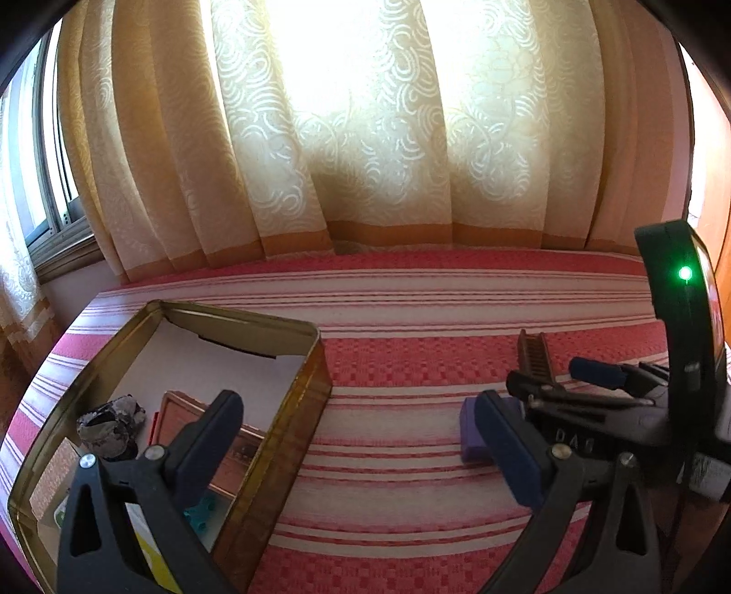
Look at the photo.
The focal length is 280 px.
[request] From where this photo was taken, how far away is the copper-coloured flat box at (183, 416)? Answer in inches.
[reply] 4.9 in.
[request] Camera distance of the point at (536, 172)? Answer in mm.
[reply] 276 mm.
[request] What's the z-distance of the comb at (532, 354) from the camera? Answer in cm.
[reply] 19.0 cm.
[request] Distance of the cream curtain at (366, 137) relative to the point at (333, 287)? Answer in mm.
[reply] 181 mm.
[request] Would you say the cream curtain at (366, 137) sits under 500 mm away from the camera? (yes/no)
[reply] Yes.
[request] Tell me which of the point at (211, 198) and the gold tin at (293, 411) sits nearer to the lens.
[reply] The gold tin at (293, 411).
